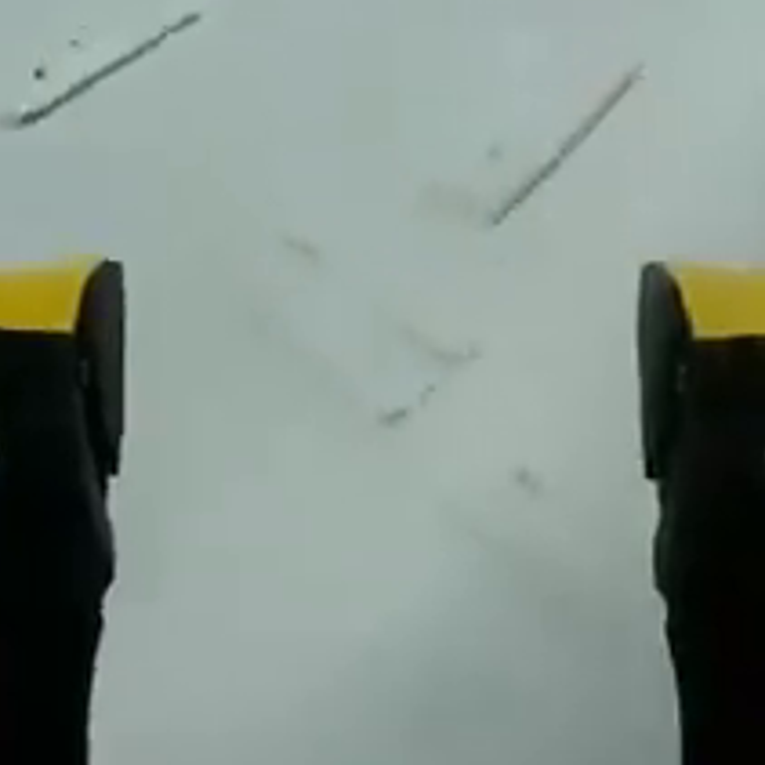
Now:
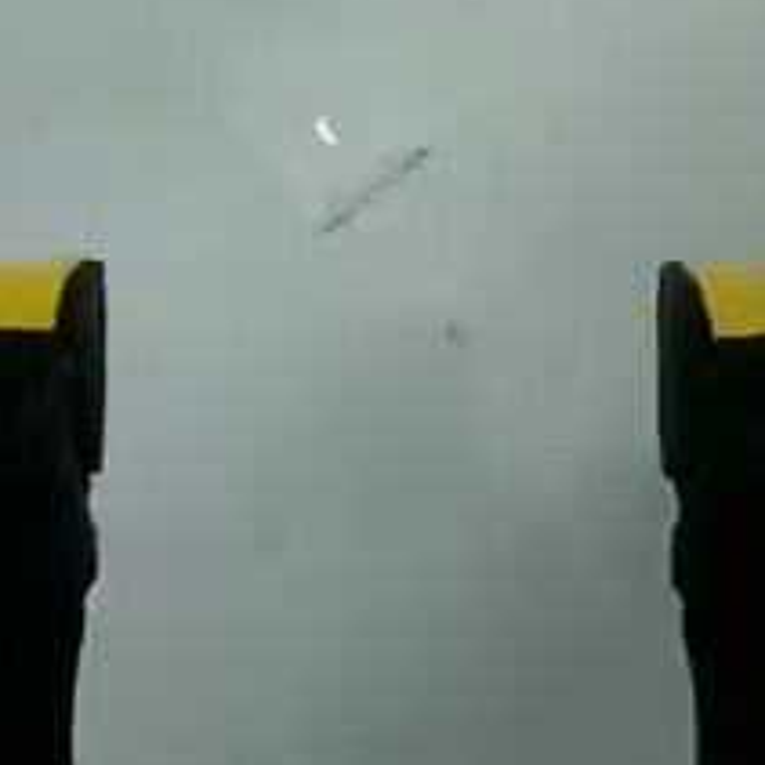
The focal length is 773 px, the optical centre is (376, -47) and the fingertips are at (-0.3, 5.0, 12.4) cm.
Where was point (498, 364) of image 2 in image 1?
[544, 507]
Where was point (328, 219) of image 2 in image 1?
[381, 417]
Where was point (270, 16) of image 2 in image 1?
[323, 275]
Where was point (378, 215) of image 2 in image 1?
[429, 409]
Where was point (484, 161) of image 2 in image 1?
[516, 359]
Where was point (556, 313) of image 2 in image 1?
[589, 454]
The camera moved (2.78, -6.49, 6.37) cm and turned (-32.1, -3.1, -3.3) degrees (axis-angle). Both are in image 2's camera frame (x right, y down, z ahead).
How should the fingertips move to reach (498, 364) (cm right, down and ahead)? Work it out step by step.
In image 1: (544, 507)
Lens distortion: too large to triangulate
Estimated depth ≈ 18.8 cm
Right of the camera ≈ 3.3 cm
Down from the camera ≈ 11.2 cm
From the fingertips = (right, down, depth) - fingertips = (3.3, 11.2, 18.8) - (-0.3, 5.0, 12.4) = (3.6, 6.2, 6.4) cm
Would closing now pinch that exact spot? no
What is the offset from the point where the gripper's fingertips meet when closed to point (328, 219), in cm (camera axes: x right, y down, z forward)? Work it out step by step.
In image 1: (381, 417)
Lens distortion: too large to triangulate
Estimated depth ≈ 21.6 cm
Right of the camera ≈ -1.4 cm
Down from the camera ≈ 7.8 cm
From the fingertips = (right, down, depth) - fingertips = (-1.4, 7.8, 21.6) - (-0.3, 5.0, 12.4) = (-1.1, 2.8, 9.2) cm
Would closing now pinch that exact spot? no
